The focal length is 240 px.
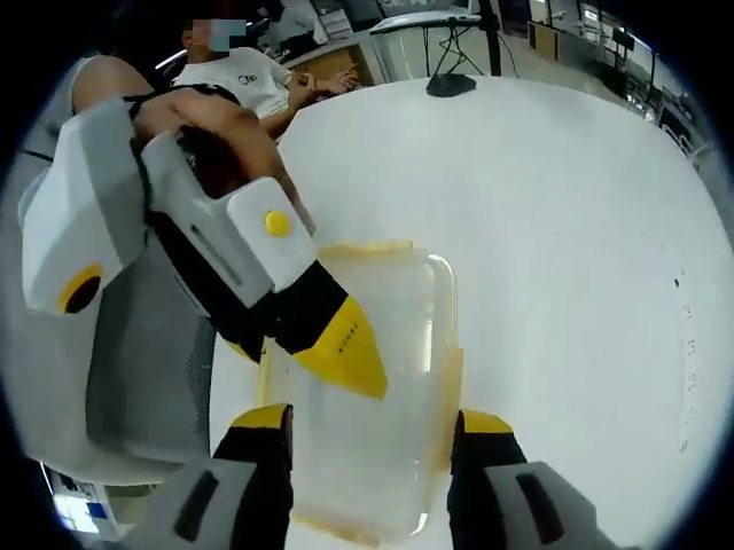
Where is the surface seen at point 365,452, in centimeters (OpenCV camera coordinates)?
(-0.2, 13.2, 16.7)

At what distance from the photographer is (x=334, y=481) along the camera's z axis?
0.162 m

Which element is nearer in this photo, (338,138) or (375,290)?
(375,290)

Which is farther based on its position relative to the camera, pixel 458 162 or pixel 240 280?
pixel 458 162

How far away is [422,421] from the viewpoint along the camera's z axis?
0.164 m

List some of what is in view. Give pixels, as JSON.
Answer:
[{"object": "seated person", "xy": [247, 80]}, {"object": "thin yellow latch", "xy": [365, 246]}]

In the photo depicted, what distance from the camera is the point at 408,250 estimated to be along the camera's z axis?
0.219 meters

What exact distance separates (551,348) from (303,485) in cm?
24.9

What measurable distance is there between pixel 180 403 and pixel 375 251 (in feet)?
1.015

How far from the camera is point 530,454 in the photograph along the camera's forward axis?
0.124 metres

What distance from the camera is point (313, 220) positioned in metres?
0.273

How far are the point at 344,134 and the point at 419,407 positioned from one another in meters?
0.387

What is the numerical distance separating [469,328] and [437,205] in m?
0.127

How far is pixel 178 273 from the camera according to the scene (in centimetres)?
10.0

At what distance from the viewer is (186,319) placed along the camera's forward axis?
262mm

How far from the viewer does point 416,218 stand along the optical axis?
229 mm

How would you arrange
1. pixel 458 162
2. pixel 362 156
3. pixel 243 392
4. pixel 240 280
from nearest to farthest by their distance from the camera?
pixel 240 280
pixel 243 392
pixel 458 162
pixel 362 156

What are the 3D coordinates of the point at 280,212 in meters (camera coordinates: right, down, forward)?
(-0.025, -0.023, 0.064)
